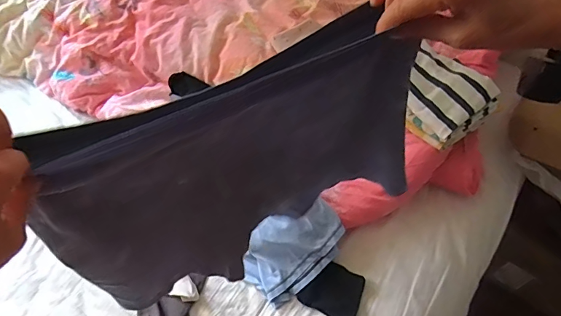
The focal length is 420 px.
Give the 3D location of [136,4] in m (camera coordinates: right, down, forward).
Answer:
(-0.390, -0.418, 1.113)

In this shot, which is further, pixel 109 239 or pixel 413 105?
pixel 413 105

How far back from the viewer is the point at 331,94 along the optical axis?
0.391 m

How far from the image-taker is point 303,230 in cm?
81.4

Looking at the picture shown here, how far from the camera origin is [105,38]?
1104 mm

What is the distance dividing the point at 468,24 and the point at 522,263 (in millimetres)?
1139

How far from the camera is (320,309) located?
0.796 metres

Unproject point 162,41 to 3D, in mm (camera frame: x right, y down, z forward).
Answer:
(-306, -300, 1064)

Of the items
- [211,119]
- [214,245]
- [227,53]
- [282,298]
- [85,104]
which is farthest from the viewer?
[85,104]

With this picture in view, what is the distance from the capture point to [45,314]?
2.735 feet

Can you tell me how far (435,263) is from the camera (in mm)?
850

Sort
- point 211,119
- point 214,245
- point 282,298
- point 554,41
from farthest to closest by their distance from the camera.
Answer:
point 282,298, point 214,245, point 211,119, point 554,41

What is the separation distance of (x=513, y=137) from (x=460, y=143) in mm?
118

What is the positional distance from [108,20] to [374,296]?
0.957 m

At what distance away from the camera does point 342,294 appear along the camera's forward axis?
80.4 centimetres

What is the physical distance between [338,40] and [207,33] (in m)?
0.751

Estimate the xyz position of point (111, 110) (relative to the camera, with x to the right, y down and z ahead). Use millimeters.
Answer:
(-438, -124, 1077)

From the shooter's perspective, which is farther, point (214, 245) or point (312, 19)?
point (312, 19)

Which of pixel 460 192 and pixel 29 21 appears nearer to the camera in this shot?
pixel 460 192

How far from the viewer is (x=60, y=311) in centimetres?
83.1

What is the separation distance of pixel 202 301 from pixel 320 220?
11.17 inches

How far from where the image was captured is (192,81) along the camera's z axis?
1038 mm

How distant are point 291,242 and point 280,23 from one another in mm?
562
